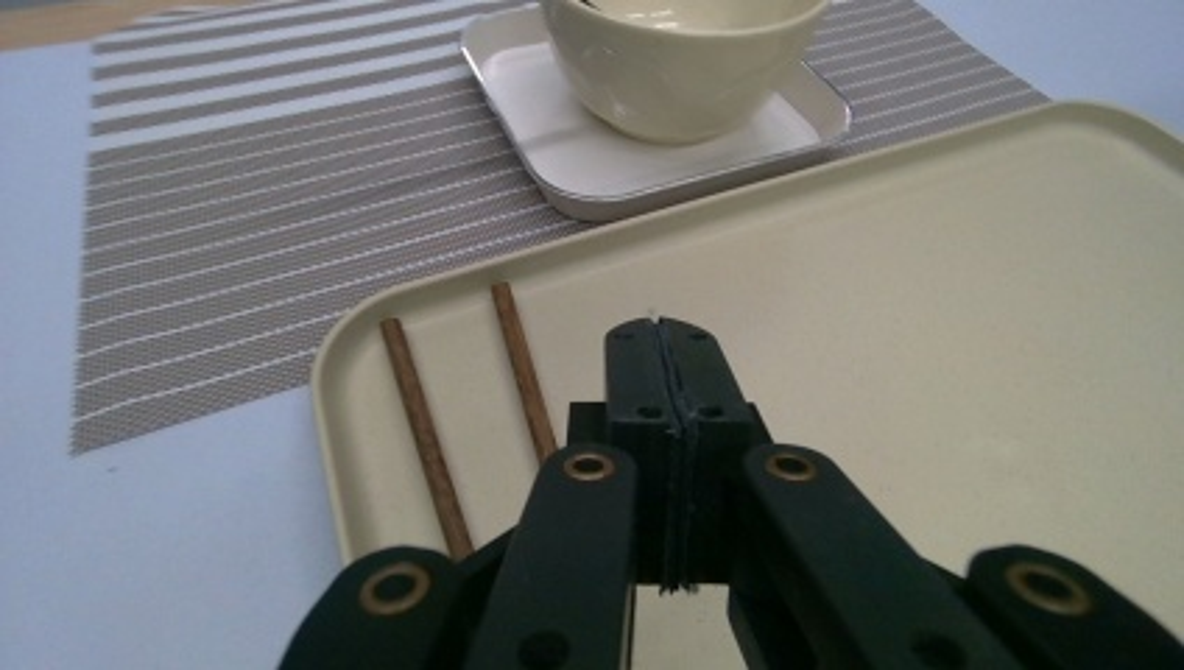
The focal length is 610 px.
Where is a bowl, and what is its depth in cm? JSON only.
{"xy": [671, 62], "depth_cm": 21.3}
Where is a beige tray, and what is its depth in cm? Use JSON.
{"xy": [931, 286], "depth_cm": 22.7}
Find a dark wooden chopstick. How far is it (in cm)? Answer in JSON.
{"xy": [450, 515], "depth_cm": 16.3}
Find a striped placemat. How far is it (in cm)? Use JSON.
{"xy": [311, 177], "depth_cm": 25.2}
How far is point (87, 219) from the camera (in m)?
0.23
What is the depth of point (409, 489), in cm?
17.1
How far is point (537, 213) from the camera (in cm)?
24.6
